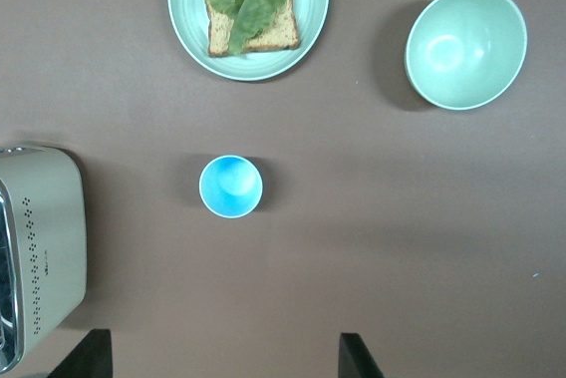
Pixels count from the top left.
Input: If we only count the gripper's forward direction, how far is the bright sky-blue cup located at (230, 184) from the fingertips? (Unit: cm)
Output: around 38.5 cm
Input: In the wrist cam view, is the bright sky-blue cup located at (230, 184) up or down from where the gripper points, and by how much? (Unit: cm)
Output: up by 6.2 cm
